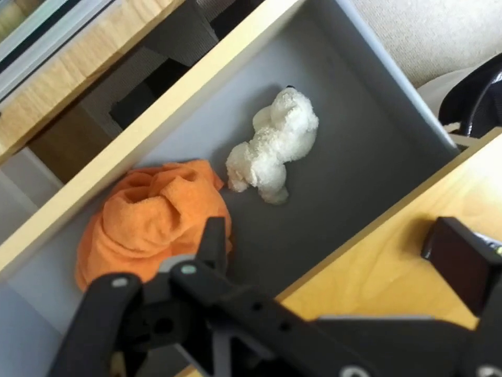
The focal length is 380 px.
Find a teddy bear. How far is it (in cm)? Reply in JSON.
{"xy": [276, 141], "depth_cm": 57.4}
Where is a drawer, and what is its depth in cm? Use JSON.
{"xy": [360, 151], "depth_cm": 64.8}
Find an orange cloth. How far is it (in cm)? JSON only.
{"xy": [152, 220], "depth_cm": 54.5}
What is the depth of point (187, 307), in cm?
11.1
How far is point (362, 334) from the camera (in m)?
0.09
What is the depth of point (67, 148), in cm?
111.8
